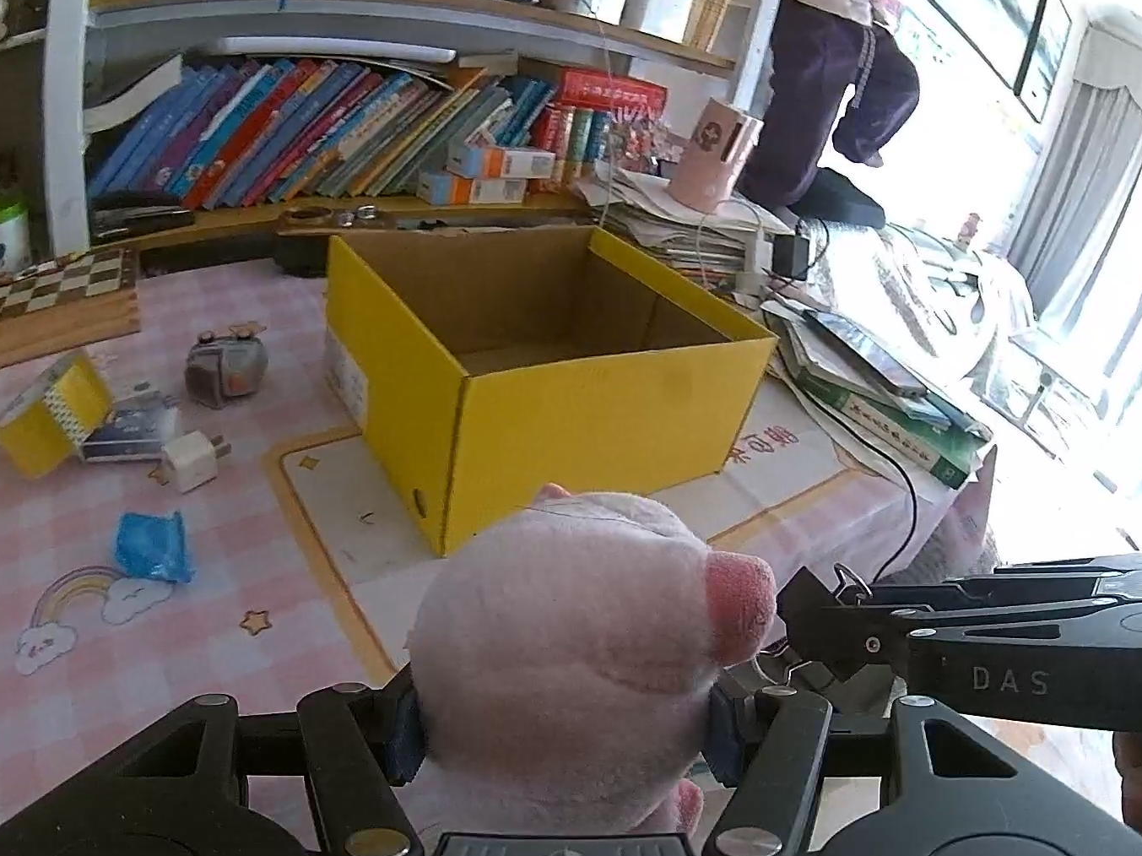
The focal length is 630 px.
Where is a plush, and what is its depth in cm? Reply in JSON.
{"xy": [576, 626], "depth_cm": 10.3}
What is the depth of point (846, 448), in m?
0.551
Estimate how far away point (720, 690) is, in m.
0.109
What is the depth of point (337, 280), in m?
0.392
